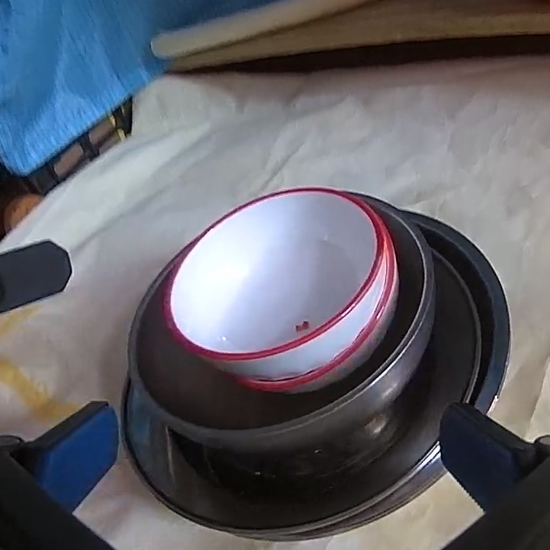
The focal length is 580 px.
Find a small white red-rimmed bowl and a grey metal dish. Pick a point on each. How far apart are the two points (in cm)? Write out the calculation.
Small white red-rimmed bowl: pixel (278, 290), depth ≈ 24.2 cm
Grey metal dish: pixel (200, 403), depth ≈ 20.5 cm
Gap in the image plane ≈ 4.9 cm
Depth gap = 24.2 − 20.5 = 3.7 cm
Straight-line distance = √(gap in the image plane² + depth gap²) = √(4.9² + 3.7²) = 6.1 cm
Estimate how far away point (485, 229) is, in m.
0.28
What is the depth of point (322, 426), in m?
0.18
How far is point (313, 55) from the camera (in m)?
0.44
